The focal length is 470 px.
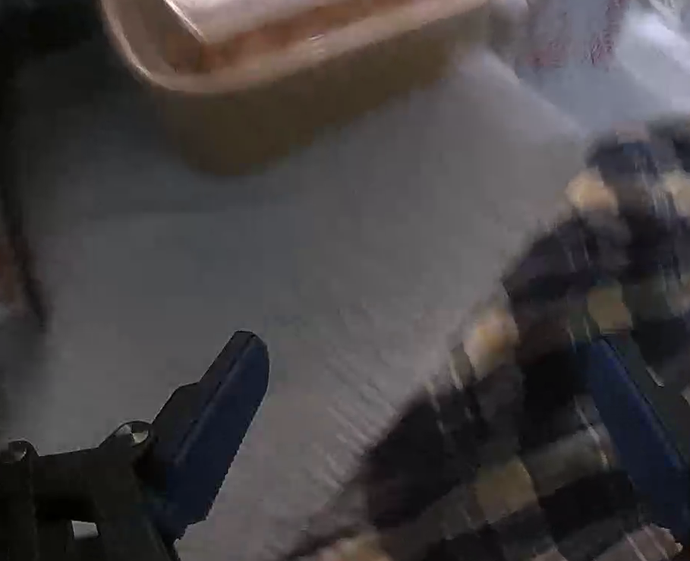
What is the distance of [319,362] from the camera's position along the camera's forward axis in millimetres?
164

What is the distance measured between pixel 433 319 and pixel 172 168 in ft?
0.450

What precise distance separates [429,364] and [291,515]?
0.072 meters

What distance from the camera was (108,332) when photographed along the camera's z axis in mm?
172

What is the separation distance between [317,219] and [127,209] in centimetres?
9.1

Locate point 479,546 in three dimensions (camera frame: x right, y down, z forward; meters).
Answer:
(0.032, 0.074, 0.109)

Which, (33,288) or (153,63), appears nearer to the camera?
(153,63)

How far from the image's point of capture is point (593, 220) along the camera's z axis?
0.139 meters

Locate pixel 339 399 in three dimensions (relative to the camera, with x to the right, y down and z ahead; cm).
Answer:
(-0.3, 4.1, 15.7)

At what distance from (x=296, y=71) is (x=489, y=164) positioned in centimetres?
9.7

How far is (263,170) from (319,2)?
0.249 feet

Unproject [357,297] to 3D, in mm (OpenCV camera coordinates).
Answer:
(4, 6, 174)

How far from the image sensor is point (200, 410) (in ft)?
0.272

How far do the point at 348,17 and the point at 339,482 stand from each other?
168 millimetres

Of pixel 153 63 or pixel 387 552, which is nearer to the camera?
pixel 387 552

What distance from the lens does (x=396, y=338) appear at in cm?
16.5

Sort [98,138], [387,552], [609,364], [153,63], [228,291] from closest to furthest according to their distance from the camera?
[609,364] < [387,552] < [153,63] < [228,291] < [98,138]

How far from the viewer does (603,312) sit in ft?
0.423

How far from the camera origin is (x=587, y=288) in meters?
0.130

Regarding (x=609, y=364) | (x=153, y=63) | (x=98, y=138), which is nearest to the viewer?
(x=609, y=364)

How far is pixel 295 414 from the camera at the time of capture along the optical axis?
0.512 feet

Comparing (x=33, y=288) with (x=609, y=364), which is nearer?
(x=609, y=364)

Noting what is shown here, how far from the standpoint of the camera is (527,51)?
19.2 cm
